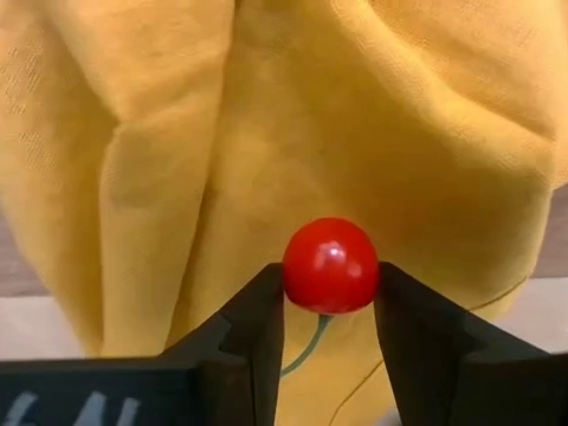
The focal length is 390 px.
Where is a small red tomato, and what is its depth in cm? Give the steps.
Location: (330, 264)
Opposite edges: (330, 218), (330, 314)
Size in pixels = 314 - 218 = 96 px
Real size ≈ 2.4 cm
Depth = focal length × real size / size in pixels = 390 × 2.4 / 96 = 9.8 cm
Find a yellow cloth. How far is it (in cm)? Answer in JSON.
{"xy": [169, 126], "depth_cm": 7.1}
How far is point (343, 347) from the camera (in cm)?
12.4
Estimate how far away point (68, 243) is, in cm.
9.4
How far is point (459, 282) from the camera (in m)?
0.100
